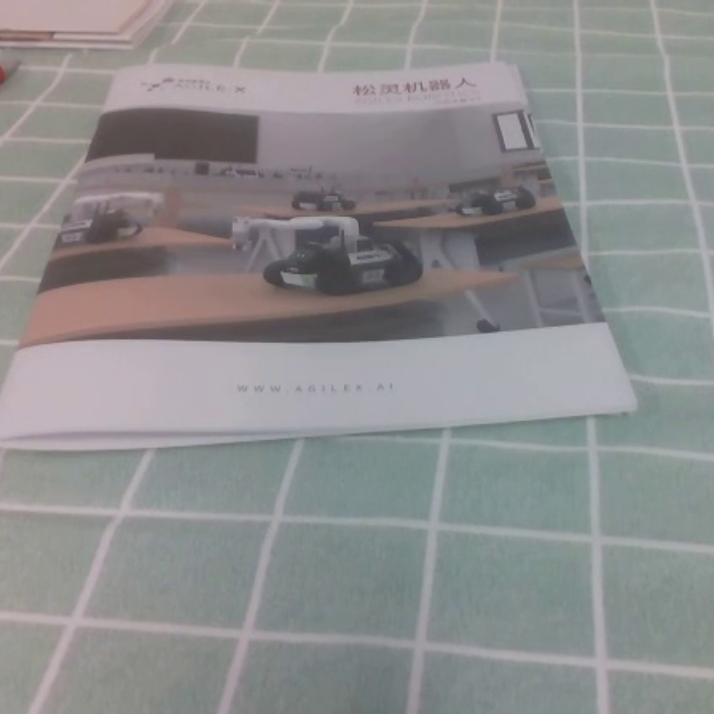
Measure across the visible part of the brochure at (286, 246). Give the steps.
Real span ≈ 21.2 cm
Opposite edges: (49, 262), (569, 228)
Span in pixels = √((569 − 49)² + (262 − 228)²) = 521 px
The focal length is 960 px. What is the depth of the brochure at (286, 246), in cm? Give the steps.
Depth = focal length × real span ÷ span in pixels = 960 × 21.2 ÷ 521 = 39.1 cm
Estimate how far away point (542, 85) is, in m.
0.52
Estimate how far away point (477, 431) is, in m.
0.32
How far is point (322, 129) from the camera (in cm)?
47.8
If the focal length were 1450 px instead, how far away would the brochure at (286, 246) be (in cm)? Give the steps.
Depth = focal length × real span ÷ span in pixels = 1450 × 21.2 ÷ 521 = 59.0 cm
